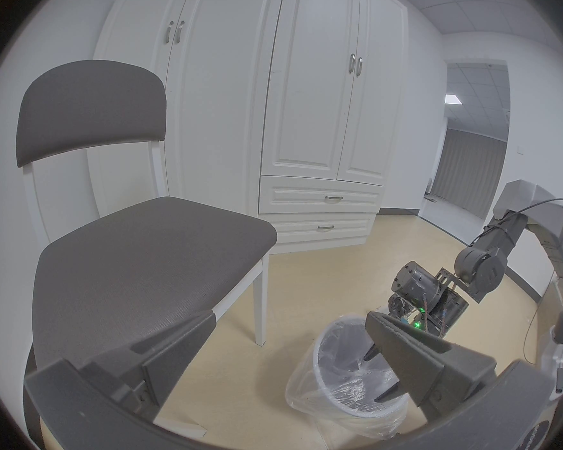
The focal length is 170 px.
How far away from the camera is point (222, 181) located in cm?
68.4

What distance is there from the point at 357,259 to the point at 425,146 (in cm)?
193.7

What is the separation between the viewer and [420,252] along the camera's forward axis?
43.88 inches

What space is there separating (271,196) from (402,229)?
5.091 feet

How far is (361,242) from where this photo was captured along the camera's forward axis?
112.3 cm

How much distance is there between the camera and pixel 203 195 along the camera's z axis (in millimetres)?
686

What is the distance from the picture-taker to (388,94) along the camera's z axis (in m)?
0.672

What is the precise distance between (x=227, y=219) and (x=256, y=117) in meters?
0.520

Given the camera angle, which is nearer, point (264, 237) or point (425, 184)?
point (264, 237)

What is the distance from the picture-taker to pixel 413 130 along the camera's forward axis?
4.696ft

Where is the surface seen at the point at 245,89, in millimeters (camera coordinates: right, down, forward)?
(-144, -527, 539)

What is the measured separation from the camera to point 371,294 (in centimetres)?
70.7

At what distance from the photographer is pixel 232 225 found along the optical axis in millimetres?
282

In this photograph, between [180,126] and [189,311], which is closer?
[189,311]

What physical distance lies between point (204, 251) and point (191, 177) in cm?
56.1

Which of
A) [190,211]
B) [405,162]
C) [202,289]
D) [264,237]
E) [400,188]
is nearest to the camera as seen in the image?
[202,289]

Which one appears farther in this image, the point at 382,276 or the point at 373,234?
the point at 373,234

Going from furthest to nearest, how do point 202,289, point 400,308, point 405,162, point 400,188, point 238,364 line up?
point 400,188 → point 405,162 → point 400,308 → point 238,364 → point 202,289

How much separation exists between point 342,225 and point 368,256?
0.292 m

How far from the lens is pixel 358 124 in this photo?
0.724 meters

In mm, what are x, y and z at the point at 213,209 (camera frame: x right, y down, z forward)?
(-144, -34, 342)

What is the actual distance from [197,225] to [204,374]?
1.478ft

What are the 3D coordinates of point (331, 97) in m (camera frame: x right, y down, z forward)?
(0.218, -0.585, 0.631)
